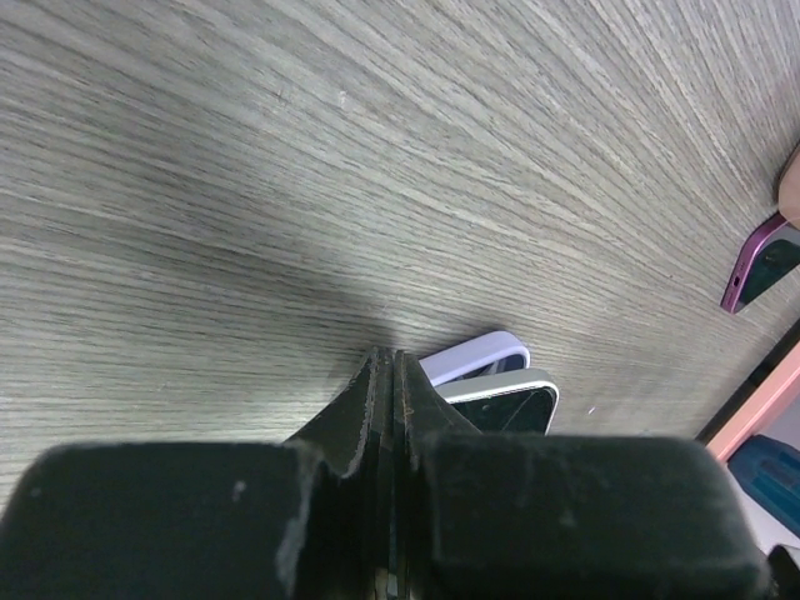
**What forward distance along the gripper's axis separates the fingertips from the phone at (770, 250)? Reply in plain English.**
The remaining forward travel before the fingers are even with the phone at (770, 250) is 0.125m.

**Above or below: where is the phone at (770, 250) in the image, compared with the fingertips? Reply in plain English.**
In the image, the phone at (770, 250) is above the fingertips.

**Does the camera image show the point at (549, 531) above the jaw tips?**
No.

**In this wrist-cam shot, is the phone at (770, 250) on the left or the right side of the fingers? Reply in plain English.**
In the photo, the phone at (770, 250) is found to the right of the gripper.

